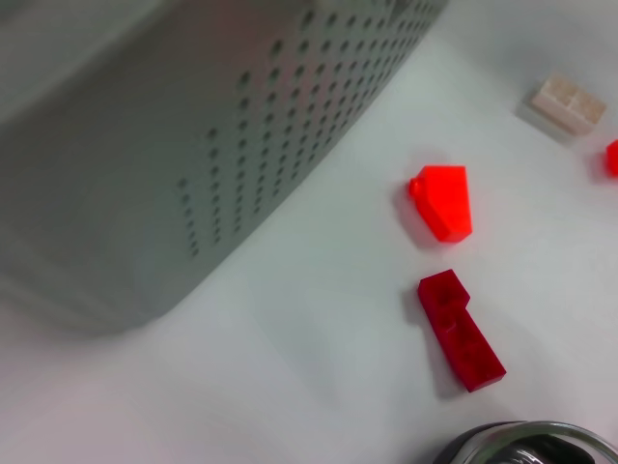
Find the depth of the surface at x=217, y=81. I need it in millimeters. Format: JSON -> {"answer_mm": 110}
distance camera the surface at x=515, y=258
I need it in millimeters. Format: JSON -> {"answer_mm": 268}
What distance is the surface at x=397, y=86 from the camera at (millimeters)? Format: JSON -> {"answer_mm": 286}
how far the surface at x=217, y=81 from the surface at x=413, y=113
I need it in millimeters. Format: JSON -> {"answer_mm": 189}
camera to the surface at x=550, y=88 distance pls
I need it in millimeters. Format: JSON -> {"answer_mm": 284}
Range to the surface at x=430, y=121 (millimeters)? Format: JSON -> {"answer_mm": 283}
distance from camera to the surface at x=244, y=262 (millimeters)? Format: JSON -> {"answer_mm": 252}
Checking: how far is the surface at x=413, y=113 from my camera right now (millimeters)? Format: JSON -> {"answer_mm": 283}
